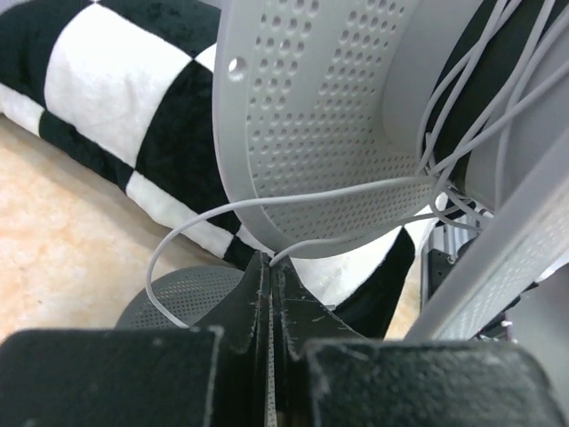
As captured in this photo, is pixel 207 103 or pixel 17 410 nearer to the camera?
pixel 17 410

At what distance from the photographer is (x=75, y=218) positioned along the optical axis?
48.1 centimetres

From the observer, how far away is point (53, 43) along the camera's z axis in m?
0.44

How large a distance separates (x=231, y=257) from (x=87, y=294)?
169 millimetres

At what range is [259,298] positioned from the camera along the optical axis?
0.10 meters

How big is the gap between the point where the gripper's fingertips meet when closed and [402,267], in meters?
0.32

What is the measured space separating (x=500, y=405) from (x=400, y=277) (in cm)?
42.0

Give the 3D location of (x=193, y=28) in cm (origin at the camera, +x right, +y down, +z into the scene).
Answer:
(-10.9, -22.1, 45.3)

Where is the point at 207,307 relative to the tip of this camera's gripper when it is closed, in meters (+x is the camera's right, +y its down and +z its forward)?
(-0.076, 0.078, 0.249)

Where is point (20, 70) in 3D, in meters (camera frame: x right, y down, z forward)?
(-0.324, -0.175, 0.455)

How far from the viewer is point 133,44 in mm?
427

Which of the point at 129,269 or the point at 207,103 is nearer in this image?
the point at 207,103

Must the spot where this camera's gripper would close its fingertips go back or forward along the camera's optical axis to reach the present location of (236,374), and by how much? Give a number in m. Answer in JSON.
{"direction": "back", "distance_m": 0.105}

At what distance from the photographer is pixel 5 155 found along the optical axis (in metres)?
0.50

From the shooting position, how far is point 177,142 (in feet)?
1.39

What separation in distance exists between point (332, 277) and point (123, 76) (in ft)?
1.05

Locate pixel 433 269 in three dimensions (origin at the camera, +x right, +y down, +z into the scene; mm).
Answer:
(240, 90, 625)

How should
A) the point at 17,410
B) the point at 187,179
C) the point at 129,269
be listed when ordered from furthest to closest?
1. the point at 129,269
2. the point at 187,179
3. the point at 17,410

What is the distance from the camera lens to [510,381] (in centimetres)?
3.1

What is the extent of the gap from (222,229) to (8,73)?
1.083 feet

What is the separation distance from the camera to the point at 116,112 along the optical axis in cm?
43.5

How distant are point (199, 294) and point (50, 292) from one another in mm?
172

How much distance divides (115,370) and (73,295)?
1.508ft

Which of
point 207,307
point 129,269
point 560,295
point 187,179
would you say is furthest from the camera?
point 560,295

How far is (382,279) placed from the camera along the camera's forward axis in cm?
41.3

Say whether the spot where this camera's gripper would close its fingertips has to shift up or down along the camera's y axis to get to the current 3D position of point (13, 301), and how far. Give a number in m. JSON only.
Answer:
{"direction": "down", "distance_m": 0.075}
